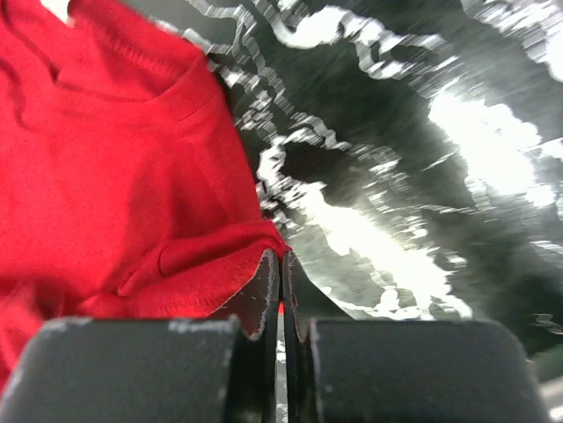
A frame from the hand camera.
Please report the distance between the lens and point (27, 45). Report lengths in m.
~0.225m
depth of point (148, 106)
Report lengths in m.
~0.213m
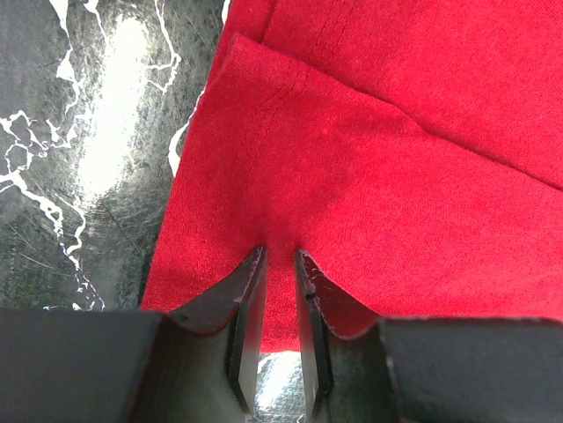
Please report the distance between the lens and point (449, 246). Report lengths in m.
~0.158m
depth of point (317, 240)
Report lengths in m.
~0.148m
